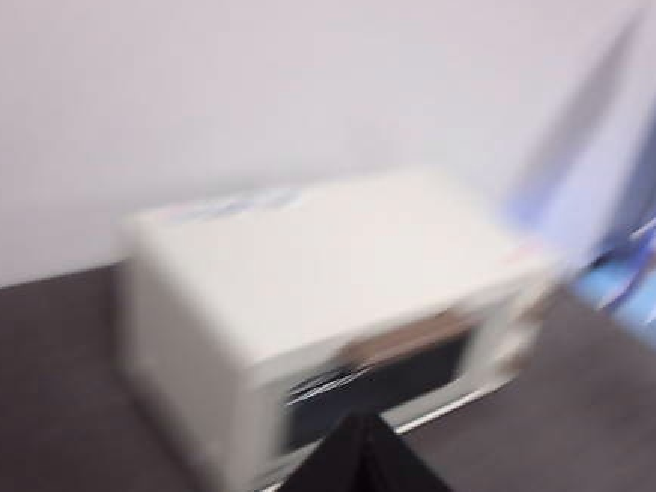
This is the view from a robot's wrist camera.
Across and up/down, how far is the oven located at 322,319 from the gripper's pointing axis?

Move the gripper 3.1 cm to the left and 12.9 cm down.

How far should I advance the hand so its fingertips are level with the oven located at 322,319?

38.0 cm or so.

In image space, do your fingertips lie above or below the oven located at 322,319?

The fingertips appear below the oven located at 322,319 in the photo.

